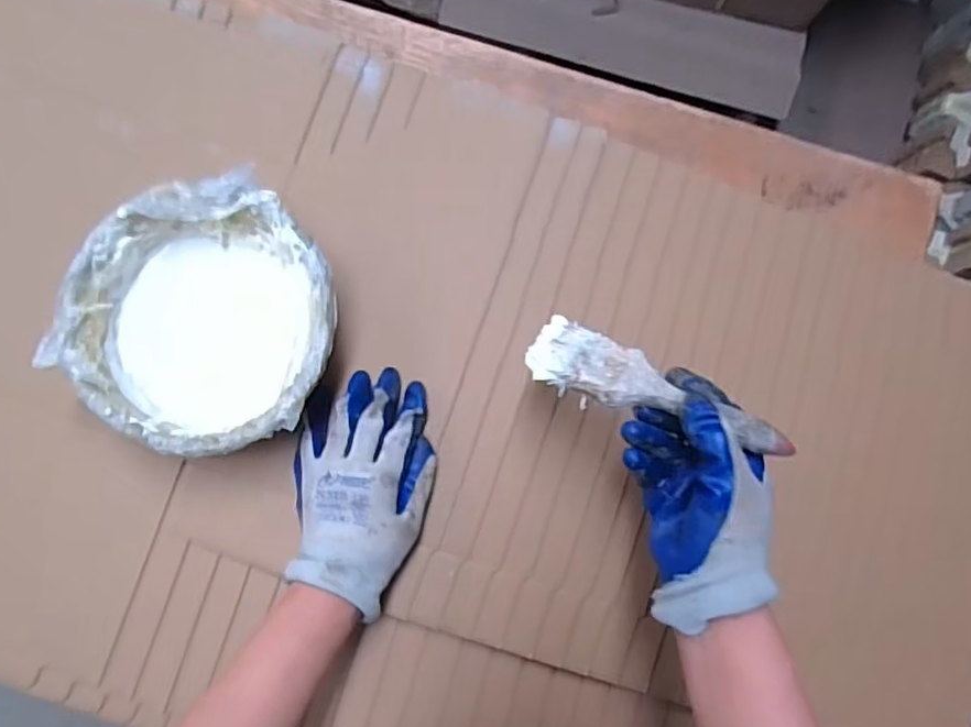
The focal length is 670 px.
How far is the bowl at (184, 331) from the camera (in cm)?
50.5
